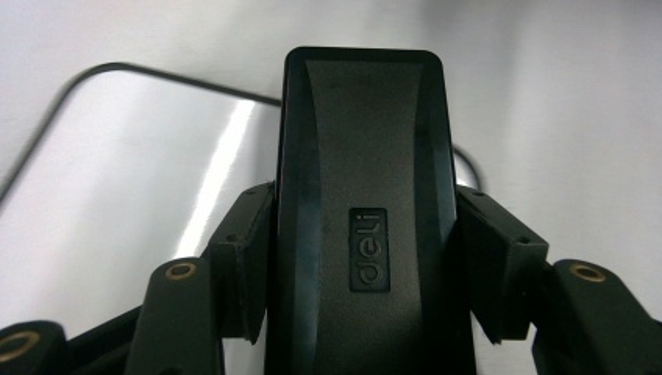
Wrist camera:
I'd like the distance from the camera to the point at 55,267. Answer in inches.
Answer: 4.3 in.
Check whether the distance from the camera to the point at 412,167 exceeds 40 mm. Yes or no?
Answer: Yes.
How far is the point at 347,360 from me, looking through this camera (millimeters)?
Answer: 68 mm.
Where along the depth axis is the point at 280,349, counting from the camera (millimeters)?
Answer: 69 mm.
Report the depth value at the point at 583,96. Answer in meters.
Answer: 0.142 m.
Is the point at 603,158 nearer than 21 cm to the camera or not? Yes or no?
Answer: Yes.
